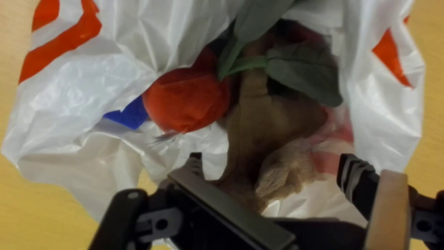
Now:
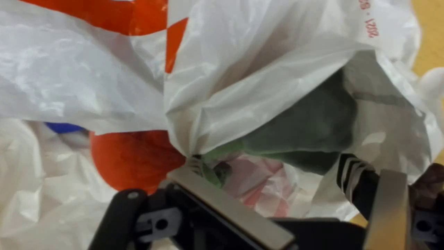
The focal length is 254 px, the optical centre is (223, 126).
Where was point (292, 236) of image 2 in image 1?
on the gripper
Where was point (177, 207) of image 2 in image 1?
on the gripper
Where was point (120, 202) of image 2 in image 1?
on the gripper
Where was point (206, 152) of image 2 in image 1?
moved
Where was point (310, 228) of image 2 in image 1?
on the gripper
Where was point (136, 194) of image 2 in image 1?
on the gripper
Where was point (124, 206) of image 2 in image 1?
on the gripper
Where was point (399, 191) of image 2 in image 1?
on the gripper
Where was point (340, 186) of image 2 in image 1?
on the gripper
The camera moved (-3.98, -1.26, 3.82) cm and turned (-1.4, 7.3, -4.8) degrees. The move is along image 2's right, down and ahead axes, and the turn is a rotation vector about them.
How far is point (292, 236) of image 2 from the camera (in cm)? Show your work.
Match in image 1: it moves with the camera, so can't triangulate
Depth ~ 7.5 cm
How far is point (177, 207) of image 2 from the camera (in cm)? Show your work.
Match in image 1: it moves with the camera, so can't triangulate
Depth ~ 10.6 cm
